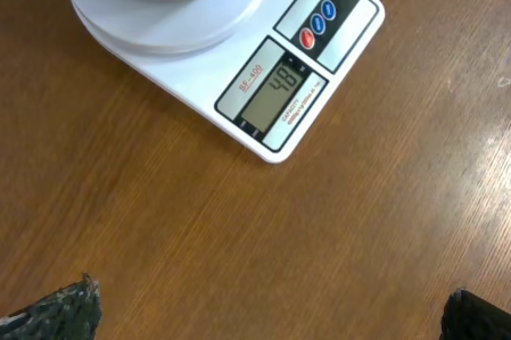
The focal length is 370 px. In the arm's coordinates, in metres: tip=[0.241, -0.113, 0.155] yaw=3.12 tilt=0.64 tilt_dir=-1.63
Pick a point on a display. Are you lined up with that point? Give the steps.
Display: pixel (285, 80)
Going straight down, the gripper lands at: (268, 266)
Gap right in the picture ≈ 0.010 m
Gap up in the picture ≈ 0.132 m
Picture right, in the arm's axes = (cos(yaw), sin(yaw)) = (cos(3.12), sin(3.12)) = (-1.000, 0.022)
Picture up, in the arm's axes = (-sin(yaw), cos(yaw)) = (-0.022, -1.000)
Move = gap right × picture right + gap up × picture up = 0.010 × (-1.000, 0.022) + 0.132 × (-0.022, -1.000) = (-0.013, -0.132) m
New position = tip + move = (0.241, -0.113) + (-0.013, -0.132) = (0.228, -0.245) m
Distance to move = √((-0.013)² + (-0.132)²) = 0.133 m
Lined up (within 0.02 m)? 0.133 ≥ 0.02, so no
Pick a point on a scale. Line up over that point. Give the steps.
Scale: pixel (249, 49)
Going straight down, the gripper lands at: (268, 266)
Gap right in the picture ≈ -0.015 m
Gap up in the picture ≈ 0.153 m
Picture right, in the arm's axes = (cos(yaw), sin(yaw)) = (cos(3.12), sin(3.12)) = (-1.000, 0.022)
Picture up, in the arm's axes = (-sin(yaw), cos(yaw)) = (-0.022, -1.000)
Move = gap right × picture right + gap up × picture up = -0.015 × (-1.000, 0.022) + 0.153 × (-0.022, -1.000) = (0.012, -0.153) m
New position = tip + move = (0.241, -0.113) + (0.012, -0.153) = (0.253, -0.266) m
Distance to move = √(0.012² + (-0.153)²) = 0.153 m
Already lined up (within 0.02 m)? 0.153 ≥ 0.02, so no
